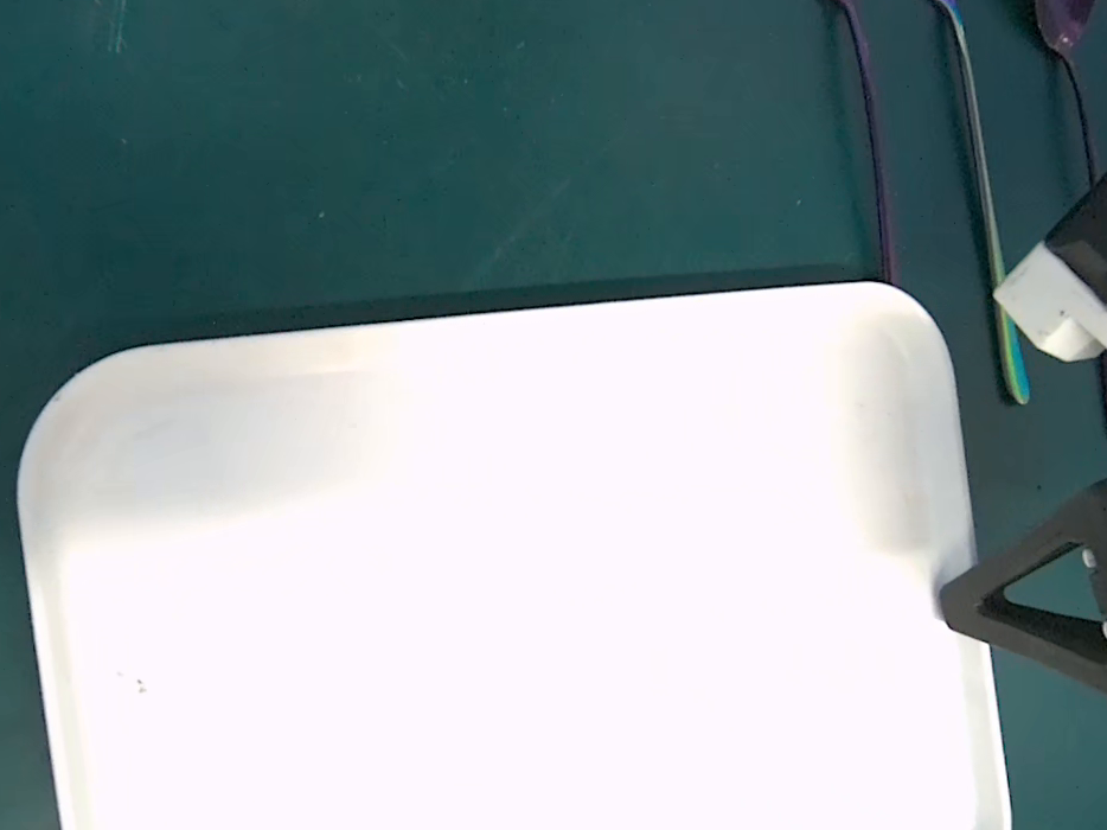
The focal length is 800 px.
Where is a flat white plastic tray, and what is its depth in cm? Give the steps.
Location: (485, 606)
Edges: (51, 761), (988, 653)
Size in pixels = sqrt((988 - 51)^2 + (761 - 653)^2) = 943 px
Real size ≈ 31.7 cm
Depth = focal length * real size / size in pixels = 800 * 31.7 / 943 = 26.9 cm
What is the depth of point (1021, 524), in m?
0.320
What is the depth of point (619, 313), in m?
0.262
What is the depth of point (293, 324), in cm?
23.0
